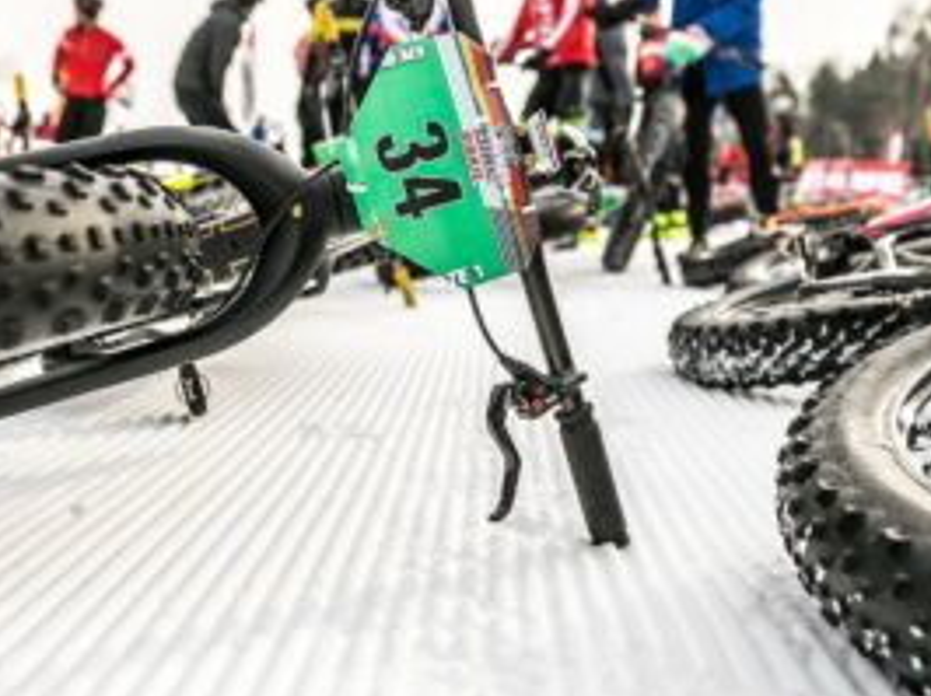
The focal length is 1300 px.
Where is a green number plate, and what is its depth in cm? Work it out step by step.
Pixel: (439, 162)
Opposite edges: (404, 43), (474, 285)
Span in pixels = √((474 − 404)² + (285 − 43)²) = 252 px
Physical span ≈ 22.3 cm
Distance = focal length × physical span / span in pixels = 1300 × 22.3 / 252 = 115.0 cm
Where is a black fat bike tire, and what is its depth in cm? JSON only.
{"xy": [866, 316], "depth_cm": 155.9}
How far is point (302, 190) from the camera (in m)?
1.184
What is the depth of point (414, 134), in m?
1.155
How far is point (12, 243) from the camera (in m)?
0.974
